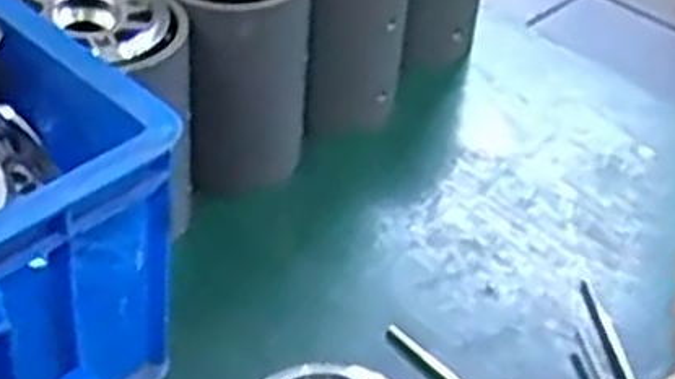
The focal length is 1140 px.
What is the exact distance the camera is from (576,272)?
608 millimetres

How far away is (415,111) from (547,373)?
0.680 ft

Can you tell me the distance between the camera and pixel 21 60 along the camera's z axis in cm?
48.4

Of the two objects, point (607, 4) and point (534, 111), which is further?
point (607, 4)

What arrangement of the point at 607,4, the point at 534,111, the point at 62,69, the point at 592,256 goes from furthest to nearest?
the point at 607,4
the point at 534,111
the point at 592,256
the point at 62,69

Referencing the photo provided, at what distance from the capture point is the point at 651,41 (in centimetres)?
214.9

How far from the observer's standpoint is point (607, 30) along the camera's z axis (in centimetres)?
219.1

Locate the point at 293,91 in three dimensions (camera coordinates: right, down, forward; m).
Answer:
(-0.024, -0.053, 0.625)

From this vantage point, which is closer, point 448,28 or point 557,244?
point 557,244

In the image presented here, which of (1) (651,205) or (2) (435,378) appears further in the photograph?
(1) (651,205)

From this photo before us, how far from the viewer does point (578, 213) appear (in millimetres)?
641

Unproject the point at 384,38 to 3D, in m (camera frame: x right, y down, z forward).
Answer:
(0.027, -0.086, 0.657)

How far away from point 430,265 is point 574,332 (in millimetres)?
79

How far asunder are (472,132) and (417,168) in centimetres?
4.8

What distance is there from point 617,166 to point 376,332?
7.57 inches

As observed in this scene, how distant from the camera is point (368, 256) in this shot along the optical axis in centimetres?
60.8

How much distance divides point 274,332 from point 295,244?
58 mm

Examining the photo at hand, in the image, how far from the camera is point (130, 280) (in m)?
0.486

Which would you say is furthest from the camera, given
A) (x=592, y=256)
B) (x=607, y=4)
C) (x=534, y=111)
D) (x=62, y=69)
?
(x=607, y=4)

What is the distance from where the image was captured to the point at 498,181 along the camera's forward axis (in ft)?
2.175

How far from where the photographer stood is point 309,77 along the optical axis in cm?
63.3

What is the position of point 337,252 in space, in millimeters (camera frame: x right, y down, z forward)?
(0, 34, 608)

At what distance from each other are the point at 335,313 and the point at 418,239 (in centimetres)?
7.3
